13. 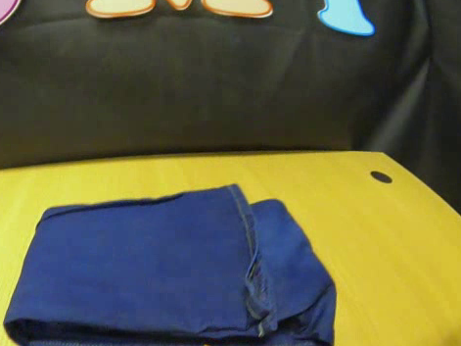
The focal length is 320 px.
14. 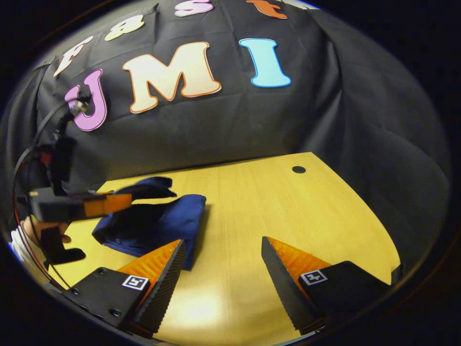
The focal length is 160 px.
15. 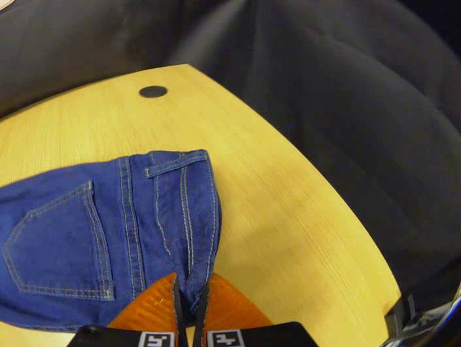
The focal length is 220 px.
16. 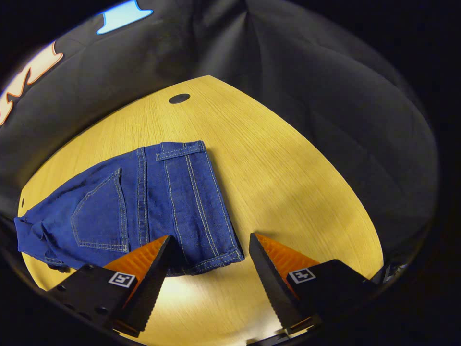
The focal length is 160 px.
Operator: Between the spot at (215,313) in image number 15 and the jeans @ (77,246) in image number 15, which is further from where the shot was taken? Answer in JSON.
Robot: {"answer": "jeans @ (77,246) in image number 15"}
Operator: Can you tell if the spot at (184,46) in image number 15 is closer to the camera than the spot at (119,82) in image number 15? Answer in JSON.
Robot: {"answer": false}
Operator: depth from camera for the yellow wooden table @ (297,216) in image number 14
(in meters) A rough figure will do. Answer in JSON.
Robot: {"answer_m": 0.37}
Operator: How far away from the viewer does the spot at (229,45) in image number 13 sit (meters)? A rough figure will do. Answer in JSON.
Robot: {"answer_m": 0.49}
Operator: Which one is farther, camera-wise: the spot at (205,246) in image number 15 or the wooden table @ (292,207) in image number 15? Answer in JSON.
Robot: {"answer": "wooden table @ (292,207) in image number 15"}
